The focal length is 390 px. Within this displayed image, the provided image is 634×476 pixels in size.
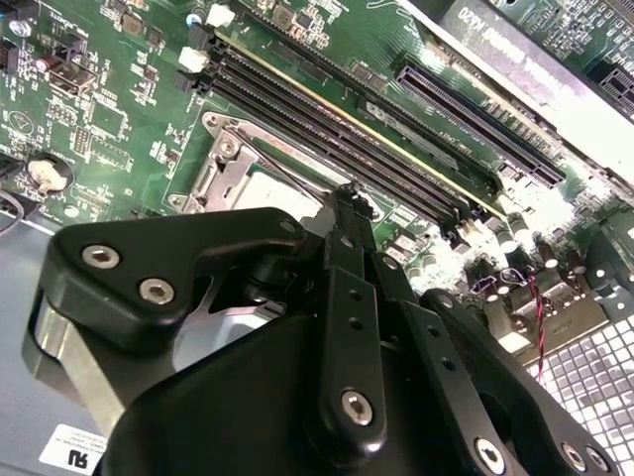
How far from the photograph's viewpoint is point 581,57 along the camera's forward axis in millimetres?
150

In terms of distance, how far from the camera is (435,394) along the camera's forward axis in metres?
0.076

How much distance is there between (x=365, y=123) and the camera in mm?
145

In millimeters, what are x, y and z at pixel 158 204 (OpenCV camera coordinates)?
(-89, -17, 222)

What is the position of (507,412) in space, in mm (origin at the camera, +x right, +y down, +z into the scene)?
(45, 41, 90)

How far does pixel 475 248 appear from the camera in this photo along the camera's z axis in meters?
0.216

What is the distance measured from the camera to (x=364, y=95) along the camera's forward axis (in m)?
0.162

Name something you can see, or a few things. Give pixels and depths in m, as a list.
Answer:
- cpu [272,189]: 0.197 m

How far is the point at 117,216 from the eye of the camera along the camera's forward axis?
23.1 cm

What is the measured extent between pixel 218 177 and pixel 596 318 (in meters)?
0.203

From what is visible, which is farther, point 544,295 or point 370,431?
point 544,295

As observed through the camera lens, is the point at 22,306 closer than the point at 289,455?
No

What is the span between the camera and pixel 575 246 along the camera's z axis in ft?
0.679

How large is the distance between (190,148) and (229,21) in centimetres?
7.3

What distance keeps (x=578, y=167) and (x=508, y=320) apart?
0.296ft

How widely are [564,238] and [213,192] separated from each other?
18.5 centimetres

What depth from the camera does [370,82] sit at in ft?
0.544

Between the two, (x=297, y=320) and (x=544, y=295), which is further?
(x=544, y=295)
